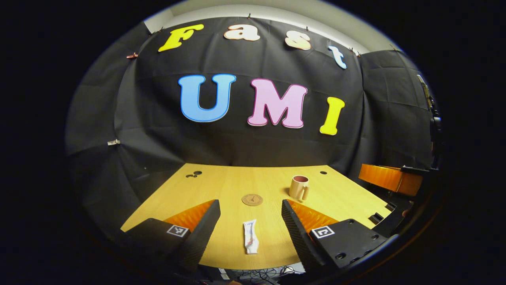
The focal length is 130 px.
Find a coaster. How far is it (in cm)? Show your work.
Pixel: (252, 199)
Edges: (241, 199), (263, 199)
Size in pixels = 263 - 241 = 22 px
Real size ≈ 9.0 cm
Distance from the camera = focal length × real size / size in pixels = 130 × 9.0 / 22 = 53.2 cm
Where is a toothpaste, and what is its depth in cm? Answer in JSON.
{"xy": [250, 236], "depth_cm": 28.2}
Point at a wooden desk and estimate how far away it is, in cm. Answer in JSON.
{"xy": [348, 198], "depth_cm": 45.2}
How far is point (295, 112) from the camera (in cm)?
72.1
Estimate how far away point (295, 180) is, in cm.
54.1
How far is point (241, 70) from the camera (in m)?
0.607
